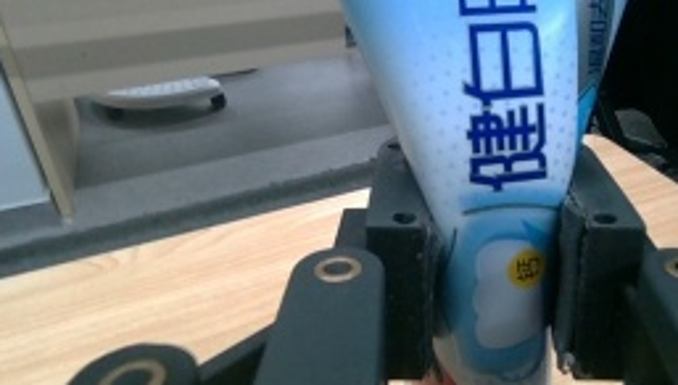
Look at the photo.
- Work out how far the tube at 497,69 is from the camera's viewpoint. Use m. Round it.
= 0.08
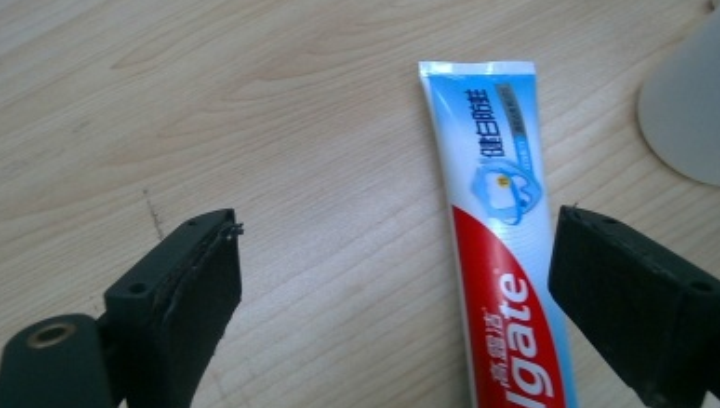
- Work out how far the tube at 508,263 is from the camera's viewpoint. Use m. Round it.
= 0.16
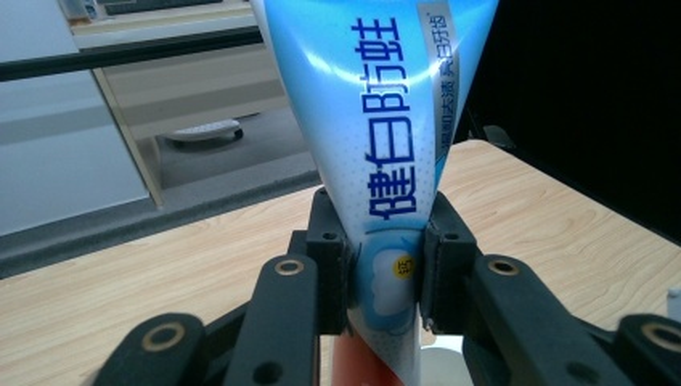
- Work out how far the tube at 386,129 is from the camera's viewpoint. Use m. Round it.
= 0.08
